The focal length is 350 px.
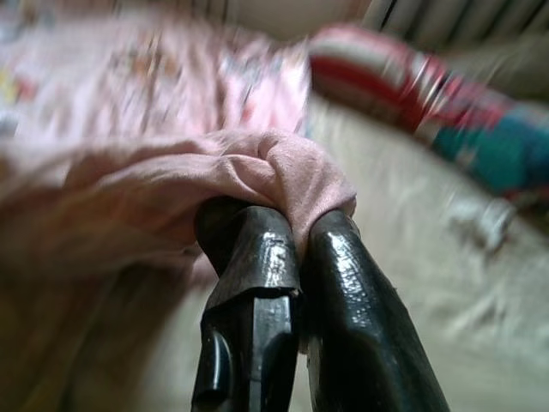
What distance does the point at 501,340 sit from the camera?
1.927 feet

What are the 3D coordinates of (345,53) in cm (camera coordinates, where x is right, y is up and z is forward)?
(23.6, 47.3, 108.2)

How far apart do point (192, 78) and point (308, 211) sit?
3.026 ft

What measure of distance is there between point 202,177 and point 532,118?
113.9 cm

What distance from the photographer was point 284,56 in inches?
44.41

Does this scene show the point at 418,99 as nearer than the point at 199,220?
No

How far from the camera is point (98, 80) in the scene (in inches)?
29.82

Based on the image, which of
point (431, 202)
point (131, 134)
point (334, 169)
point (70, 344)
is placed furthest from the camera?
point (431, 202)

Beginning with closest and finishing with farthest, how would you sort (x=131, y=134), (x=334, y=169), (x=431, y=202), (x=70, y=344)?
(x=334, y=169), (x=70, y=344), (x=131, y=134), (x=431, y=202)

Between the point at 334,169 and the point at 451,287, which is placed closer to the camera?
the point at 334,169

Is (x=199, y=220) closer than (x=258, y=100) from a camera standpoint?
Yes

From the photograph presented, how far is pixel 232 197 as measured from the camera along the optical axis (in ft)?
0.31

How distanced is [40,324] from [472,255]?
2.649ft

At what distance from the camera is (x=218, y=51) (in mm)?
1105

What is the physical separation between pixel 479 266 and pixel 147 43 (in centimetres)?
104.5

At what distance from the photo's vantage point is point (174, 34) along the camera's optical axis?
3.607 feet

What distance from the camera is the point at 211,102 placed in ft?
2.76

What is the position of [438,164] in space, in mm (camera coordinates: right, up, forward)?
(509, 115, 1029)

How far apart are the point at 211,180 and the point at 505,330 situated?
2.357ft

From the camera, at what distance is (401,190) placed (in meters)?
0.87

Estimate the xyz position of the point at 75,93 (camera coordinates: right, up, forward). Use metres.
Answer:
(-0.396, 0.221, 0.691)

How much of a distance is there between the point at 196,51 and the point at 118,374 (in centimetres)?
94.6

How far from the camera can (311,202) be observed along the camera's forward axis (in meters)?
0.08
